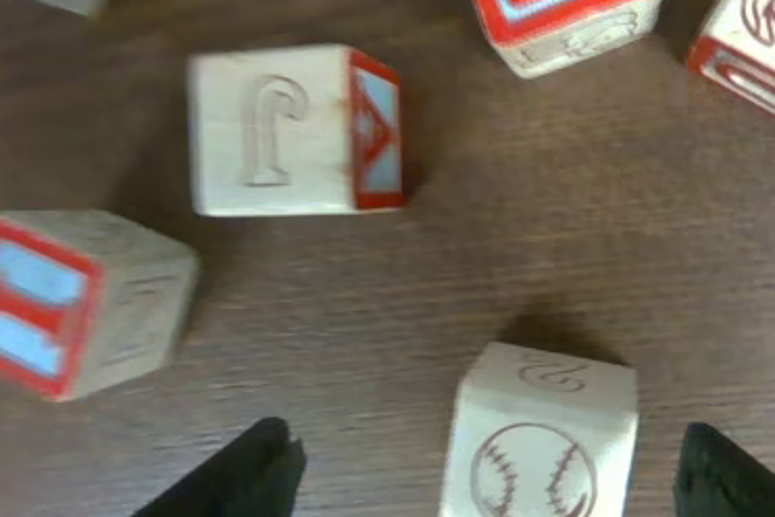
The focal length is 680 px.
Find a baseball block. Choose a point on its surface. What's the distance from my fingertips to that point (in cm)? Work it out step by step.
Where the fingertips would meet: at (480, 456), depth ≈ 9.5 cm
Baseball block: at (540, 453), depth ≈ 11.4 cm
Forward = object depth - fingertip depth = 11.4 - 9.5 = 1.9 cm
Right of the fingertips ≈ 1.0 cm
Down from the fingertips ≈ 0.7 cm
Straight-line distance = √(forward² + right² + down²) = √(1.9² + 1.0² + 0.7²) = 2.3 cm
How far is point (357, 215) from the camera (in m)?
0.152
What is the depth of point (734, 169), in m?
0.136
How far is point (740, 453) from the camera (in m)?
0.082
